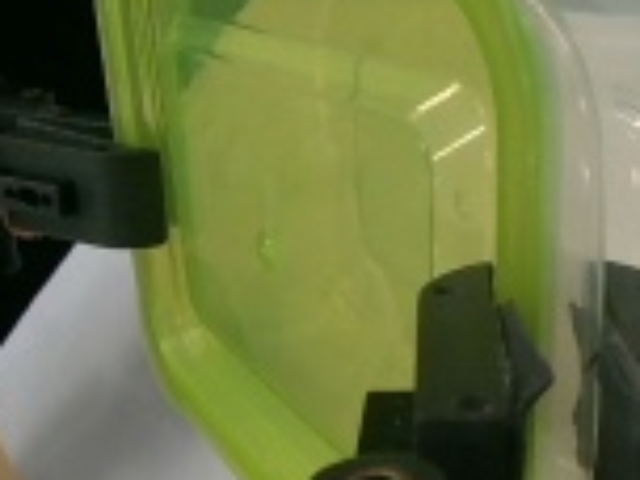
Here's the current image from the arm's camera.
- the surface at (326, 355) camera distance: 20.6 centimeters.
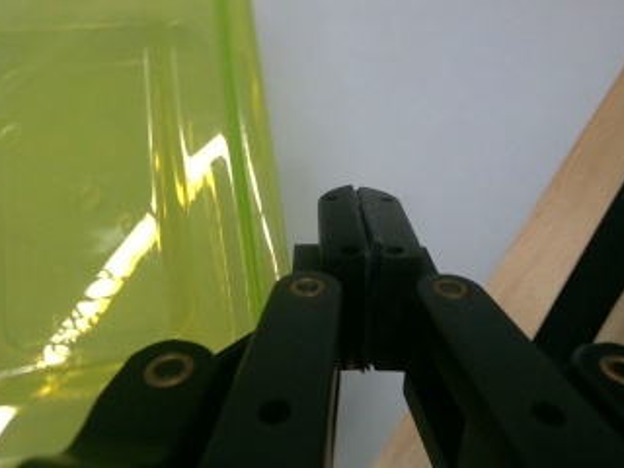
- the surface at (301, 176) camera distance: 14.5 centimeters.
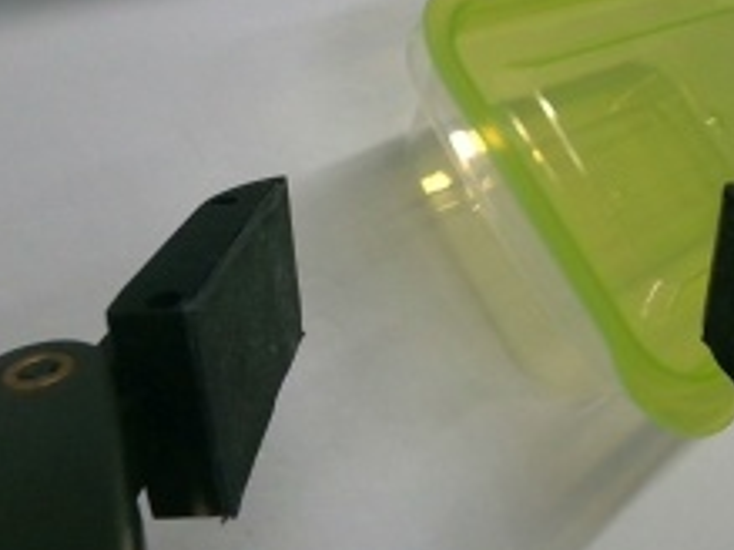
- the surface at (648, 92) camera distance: 23.8 centimeters.
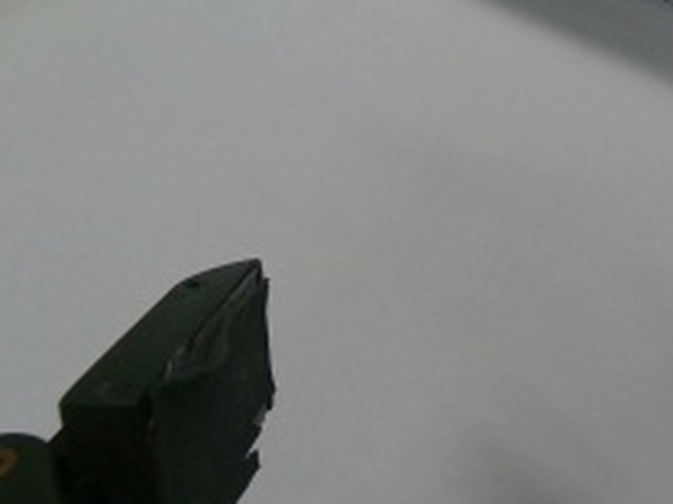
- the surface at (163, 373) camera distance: 7.3 centimeters.
